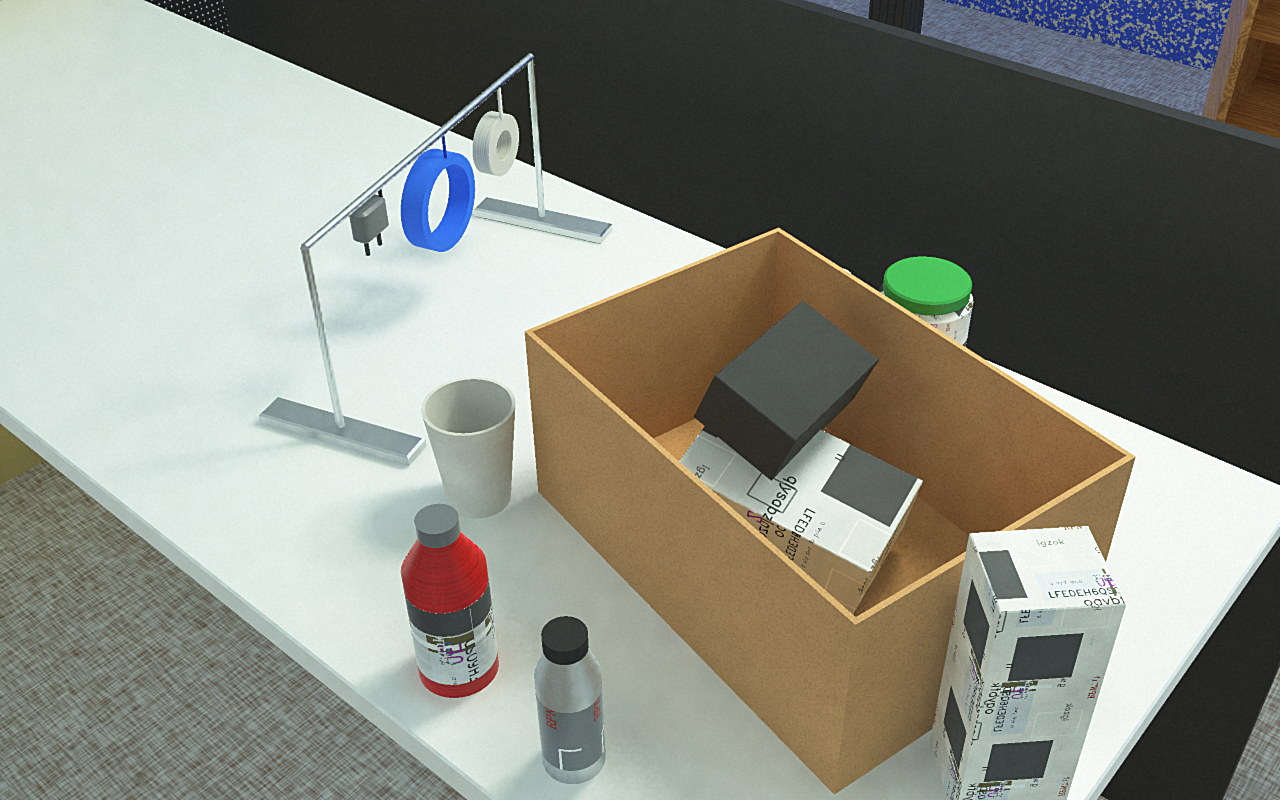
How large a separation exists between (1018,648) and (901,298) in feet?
1.550

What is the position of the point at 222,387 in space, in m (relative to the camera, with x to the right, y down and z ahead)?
(-0.400, -0.012, 1.272)

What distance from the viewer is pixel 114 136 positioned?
1.687 m

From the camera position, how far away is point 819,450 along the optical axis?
3.380 feet

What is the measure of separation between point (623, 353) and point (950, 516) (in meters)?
0.304

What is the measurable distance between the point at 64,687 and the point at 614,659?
4.479 ft

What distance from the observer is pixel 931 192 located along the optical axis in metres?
1.543

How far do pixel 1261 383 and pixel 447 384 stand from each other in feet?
2.798

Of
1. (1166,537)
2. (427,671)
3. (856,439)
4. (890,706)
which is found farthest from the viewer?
(856,439)

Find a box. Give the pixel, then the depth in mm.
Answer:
[1024,663], 787 mm

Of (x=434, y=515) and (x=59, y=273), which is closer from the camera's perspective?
(x=434, y=515)

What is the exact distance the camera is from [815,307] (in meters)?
1.150

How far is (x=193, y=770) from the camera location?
1907 mm

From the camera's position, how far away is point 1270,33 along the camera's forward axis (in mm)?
2397

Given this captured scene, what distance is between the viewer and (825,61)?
1553mm

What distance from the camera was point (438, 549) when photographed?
902mm

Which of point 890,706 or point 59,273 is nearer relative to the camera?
point 890,706

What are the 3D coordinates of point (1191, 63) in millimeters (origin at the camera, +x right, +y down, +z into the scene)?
(1533, -935, 3691)
